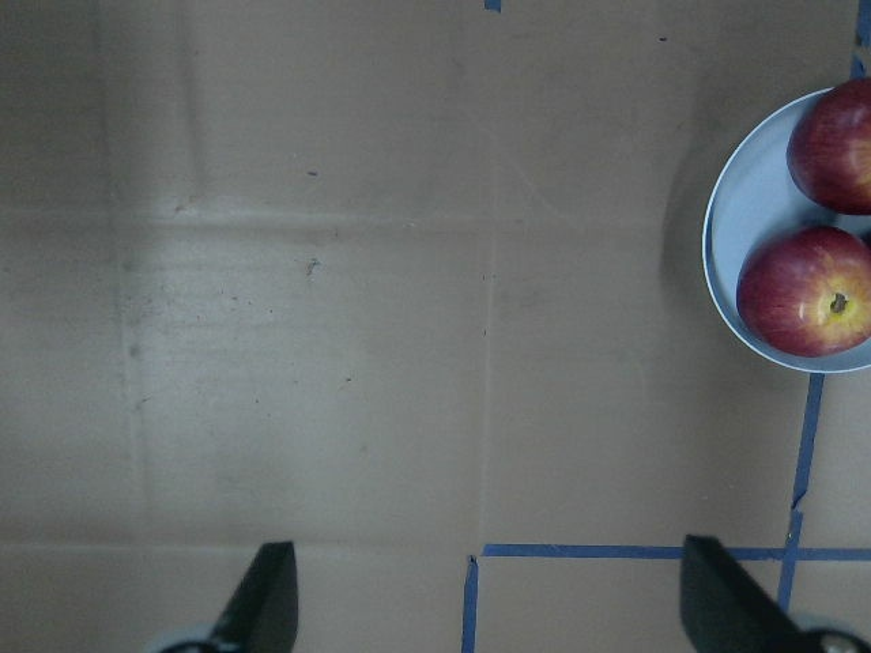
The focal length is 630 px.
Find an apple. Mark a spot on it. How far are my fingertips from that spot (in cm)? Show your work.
Where the fingertips would meet: at (486, 558), depth ~ 16.0 cm
Apple: at (806, 282), depth ~ 35.9 cm
Forward = object depth - fingertip depth = 35.9 - 16.0 = 19.9 cm
Right of the fingertips ~ 19.7 cm
Down from the fingertips ~ -8.3 cm
Straight-line distance = sqrt(forward**2 + right**2 + down**2) = sqrt(19.9**2 + 19.7**2 + (-8.3)**2) = 29.2 cm
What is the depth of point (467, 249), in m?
0.423
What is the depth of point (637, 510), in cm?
46.0
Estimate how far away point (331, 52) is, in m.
0.398
